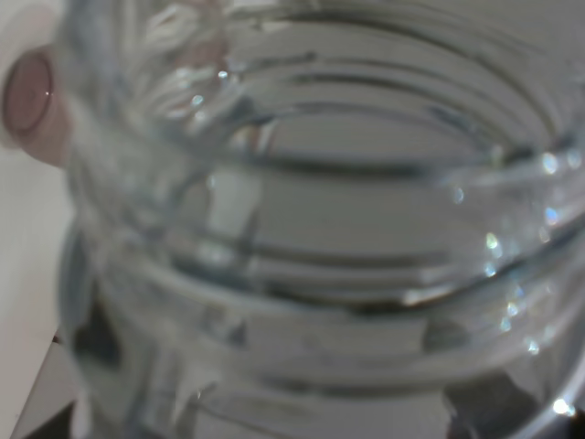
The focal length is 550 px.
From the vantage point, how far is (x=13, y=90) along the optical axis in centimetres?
24.2

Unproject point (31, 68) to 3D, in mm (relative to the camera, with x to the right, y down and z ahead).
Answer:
(-117, -70, 250)

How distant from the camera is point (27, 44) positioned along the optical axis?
242mm

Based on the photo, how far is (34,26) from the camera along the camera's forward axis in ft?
0.795

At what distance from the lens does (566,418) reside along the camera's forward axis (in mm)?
90

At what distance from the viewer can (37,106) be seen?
0.865 feet

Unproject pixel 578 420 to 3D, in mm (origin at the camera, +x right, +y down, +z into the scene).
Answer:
(45, 31, 87)

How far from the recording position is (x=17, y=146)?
0.260m

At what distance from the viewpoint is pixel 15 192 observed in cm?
27.1

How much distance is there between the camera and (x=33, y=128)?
10.50 inches

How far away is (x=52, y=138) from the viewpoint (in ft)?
0.934

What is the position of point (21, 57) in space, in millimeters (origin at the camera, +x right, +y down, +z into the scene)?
(-117, -72, 241)
